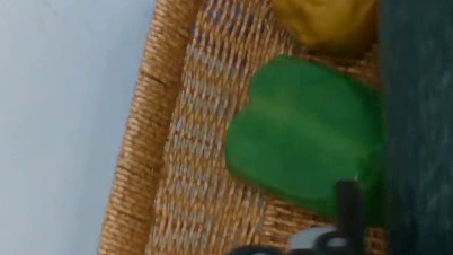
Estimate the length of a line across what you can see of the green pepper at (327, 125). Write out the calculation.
Physical size ~ 6.0 cm
Endpoints: (292, 203), (350, 76)
Size in pixels = sqrt((350 - 292)**2 + (203 - 76)**2) = 140 px
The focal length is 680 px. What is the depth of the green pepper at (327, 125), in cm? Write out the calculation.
Distance from the camera = focal length * physical size / size in pixels = 680 * 6.0 / 140 = 29.1 cm
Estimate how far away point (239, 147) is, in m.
0.300
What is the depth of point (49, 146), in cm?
44.3
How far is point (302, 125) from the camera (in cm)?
29.0
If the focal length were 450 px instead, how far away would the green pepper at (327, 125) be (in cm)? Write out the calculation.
Distance from the camera = focal length * physical size / size in pixels = 450 * 6.0 / 140 = 19.3 cm
